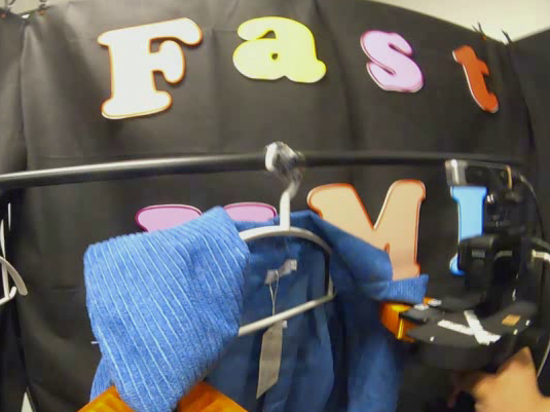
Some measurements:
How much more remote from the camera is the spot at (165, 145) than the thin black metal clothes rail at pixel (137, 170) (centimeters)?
The spot at (165, 145) sits 45 cm further back.

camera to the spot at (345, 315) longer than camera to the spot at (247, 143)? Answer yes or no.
No

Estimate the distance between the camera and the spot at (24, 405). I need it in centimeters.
It's roughly 57 cm from the lens.

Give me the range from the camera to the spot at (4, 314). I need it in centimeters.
The depth is 54 cm.

